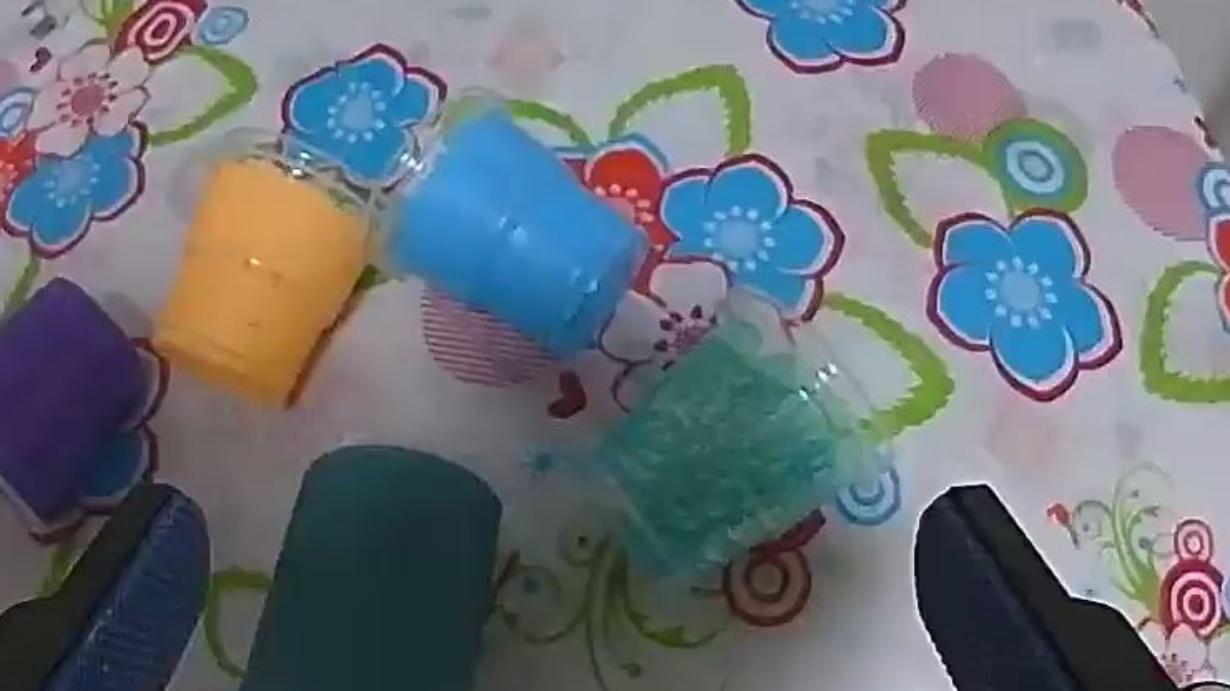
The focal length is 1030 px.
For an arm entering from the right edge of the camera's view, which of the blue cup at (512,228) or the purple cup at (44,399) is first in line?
the blue cup

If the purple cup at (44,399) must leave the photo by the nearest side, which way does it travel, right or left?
left

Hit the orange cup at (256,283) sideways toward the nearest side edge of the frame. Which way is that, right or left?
left

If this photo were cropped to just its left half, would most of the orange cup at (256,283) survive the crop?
yes

